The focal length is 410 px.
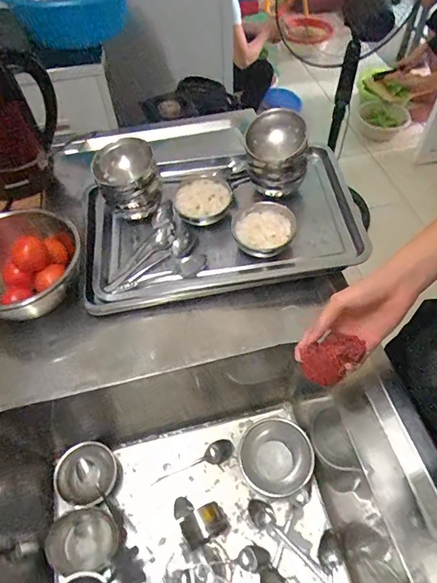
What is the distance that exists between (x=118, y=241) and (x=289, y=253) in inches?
12.80

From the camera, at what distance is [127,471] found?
81.2 cm

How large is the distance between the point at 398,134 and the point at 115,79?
187.1 cm

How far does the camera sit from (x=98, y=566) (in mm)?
709

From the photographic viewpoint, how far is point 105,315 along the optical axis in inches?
27.13

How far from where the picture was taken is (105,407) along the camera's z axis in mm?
838

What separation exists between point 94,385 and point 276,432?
0.39m

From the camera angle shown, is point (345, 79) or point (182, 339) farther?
point (345, 79)

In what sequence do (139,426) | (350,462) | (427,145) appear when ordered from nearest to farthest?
1. (350,462)
2. (139,426)
3. (427,145)

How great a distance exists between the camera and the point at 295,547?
28.85 inches

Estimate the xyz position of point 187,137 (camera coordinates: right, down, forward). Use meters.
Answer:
(-0.076, -0.383, 1.009)

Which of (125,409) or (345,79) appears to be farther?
(345,79)

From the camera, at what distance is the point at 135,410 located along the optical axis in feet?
2.80

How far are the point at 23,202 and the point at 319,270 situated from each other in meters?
0.63

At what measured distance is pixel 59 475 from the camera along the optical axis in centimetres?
77.8

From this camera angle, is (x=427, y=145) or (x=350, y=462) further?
(x=427, y=145)

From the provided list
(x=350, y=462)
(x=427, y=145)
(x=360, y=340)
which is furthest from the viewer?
(x=427, y=145)

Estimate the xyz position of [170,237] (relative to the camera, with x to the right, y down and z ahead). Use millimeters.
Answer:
(-89, -99, 755)

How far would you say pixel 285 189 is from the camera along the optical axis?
0.77 meters

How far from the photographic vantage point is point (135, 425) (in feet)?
2.78

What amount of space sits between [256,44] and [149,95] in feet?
3.56

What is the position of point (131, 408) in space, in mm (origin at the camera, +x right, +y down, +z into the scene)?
(-179, 242, 852)

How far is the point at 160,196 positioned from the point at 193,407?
0.44 metres
